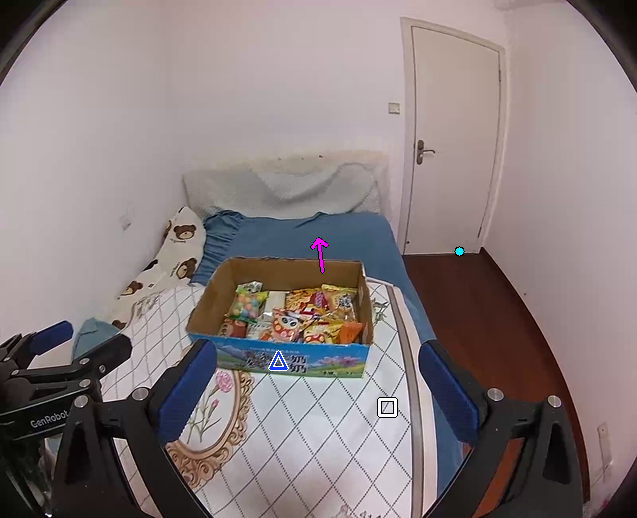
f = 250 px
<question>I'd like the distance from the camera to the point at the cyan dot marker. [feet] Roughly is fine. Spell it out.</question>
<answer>Six feet.</answer>
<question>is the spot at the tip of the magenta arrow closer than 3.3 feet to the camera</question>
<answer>Nope.</answer>
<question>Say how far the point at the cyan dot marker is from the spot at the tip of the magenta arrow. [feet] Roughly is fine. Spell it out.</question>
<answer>Four feet.</answer>
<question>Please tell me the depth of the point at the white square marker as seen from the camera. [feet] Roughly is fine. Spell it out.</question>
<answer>One foot.</answer>
